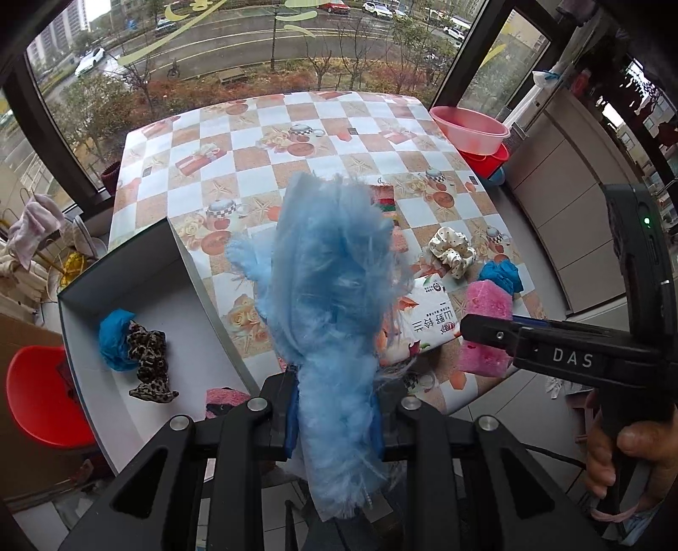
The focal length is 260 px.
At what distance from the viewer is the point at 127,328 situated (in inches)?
9.83

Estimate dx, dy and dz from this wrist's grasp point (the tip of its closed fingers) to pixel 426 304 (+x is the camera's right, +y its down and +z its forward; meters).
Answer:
(0.117, -0.016, 0.181)

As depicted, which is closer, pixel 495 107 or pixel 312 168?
pixel 312 168

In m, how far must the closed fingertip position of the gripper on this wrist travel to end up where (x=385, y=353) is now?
0.167

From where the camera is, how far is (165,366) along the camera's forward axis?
28.2cm

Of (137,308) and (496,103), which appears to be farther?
(496,103)

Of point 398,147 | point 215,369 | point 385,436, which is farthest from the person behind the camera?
point 398,147

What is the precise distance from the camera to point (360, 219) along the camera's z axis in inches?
3.42

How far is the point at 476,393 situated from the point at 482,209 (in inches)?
14.84

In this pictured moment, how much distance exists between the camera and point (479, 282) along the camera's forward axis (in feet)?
0.575

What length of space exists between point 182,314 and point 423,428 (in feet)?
1.129

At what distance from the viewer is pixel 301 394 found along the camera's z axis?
89 mm

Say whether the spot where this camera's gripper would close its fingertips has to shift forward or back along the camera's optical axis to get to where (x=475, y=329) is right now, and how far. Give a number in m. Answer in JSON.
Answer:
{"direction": "forward", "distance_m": 0.022}

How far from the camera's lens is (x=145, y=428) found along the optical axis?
0.252 m

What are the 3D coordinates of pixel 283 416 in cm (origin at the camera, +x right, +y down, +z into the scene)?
(-1.6, 4.0, 7.5)

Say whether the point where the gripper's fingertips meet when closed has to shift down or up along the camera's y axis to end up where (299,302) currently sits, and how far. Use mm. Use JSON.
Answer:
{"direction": "up", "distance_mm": 30}

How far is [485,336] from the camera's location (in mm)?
143

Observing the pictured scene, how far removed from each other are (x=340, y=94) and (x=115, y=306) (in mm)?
664

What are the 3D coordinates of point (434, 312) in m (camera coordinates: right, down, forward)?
(0.129, 0.029, 0.310)

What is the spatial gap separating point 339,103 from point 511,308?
586mm

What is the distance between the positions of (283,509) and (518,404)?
112.5cm

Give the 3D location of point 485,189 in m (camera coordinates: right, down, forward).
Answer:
(0.940, -0.611, 1.313)

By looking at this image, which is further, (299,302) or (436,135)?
(436,135)

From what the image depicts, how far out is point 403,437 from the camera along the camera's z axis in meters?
0.068

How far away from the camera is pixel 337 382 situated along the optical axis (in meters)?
0.089

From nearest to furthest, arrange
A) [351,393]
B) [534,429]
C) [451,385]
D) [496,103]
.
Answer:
1. [351,393]
2. [451,385]
3. [534,429]
4. [496,103]

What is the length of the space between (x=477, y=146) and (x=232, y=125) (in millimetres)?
961
